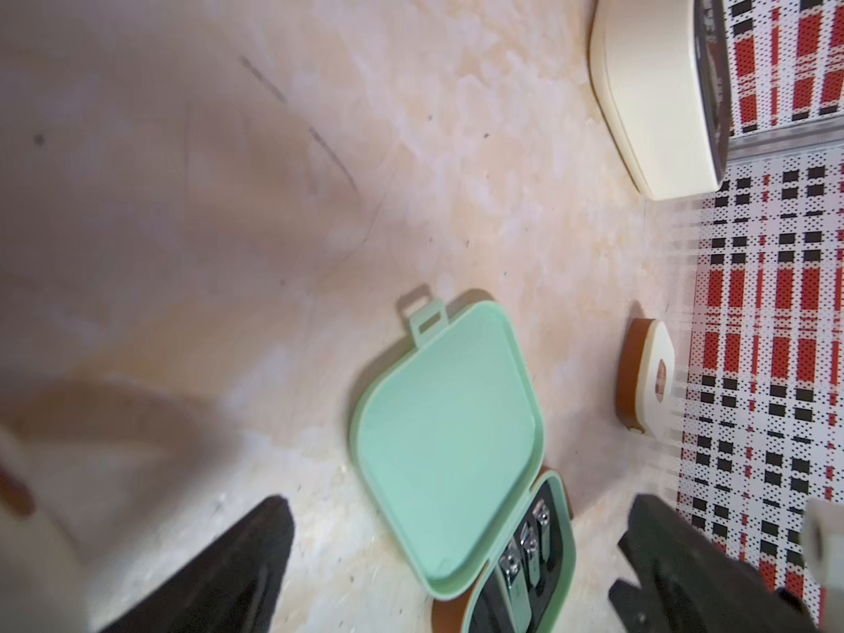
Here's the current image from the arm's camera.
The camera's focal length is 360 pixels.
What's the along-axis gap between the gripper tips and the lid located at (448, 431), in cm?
6.6
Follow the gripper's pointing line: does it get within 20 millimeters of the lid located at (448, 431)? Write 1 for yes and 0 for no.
0
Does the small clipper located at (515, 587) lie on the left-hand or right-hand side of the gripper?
right
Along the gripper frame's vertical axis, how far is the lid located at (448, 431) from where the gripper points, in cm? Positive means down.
3.6
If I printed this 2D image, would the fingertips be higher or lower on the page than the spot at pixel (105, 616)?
higher
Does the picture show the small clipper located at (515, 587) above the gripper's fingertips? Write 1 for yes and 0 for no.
0
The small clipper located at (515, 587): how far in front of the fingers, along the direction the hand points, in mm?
51
